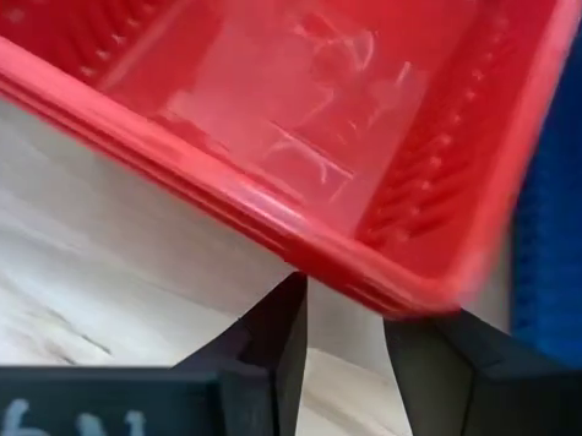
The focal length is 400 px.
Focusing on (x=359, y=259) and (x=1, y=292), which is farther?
(x=1, y=292)

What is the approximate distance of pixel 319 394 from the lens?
157 mm

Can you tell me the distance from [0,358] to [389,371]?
14.6 cm

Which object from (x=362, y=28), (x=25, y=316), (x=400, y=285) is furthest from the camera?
(x=362, y=28)

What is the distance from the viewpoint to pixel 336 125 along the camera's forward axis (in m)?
0.167

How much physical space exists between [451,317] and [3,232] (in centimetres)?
16.7

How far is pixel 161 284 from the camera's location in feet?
0.530

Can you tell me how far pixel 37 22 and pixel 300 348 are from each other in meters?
0.123

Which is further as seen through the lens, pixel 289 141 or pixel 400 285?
pixel 289 141

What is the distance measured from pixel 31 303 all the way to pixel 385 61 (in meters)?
0.175

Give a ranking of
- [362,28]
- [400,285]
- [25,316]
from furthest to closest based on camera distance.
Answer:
[362,28], [25,316], [400,285]

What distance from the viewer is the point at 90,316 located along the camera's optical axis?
15.5cm

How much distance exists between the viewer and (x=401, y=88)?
0.174m

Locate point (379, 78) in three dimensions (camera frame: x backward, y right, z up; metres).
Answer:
(-0.175, 0.039, 0.061)

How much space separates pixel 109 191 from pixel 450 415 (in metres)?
0.153

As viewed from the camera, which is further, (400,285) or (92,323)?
(92,323)

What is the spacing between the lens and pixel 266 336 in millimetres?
68

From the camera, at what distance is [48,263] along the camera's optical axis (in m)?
0.159

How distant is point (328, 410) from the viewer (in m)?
0.155

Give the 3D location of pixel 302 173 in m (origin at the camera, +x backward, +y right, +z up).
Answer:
(-0.160, 0.005, 0.018)

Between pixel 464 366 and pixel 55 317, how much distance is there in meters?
0.149

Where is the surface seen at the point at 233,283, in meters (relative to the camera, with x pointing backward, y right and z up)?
(-0.165, -0.023, -0.027)

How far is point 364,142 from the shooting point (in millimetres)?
166
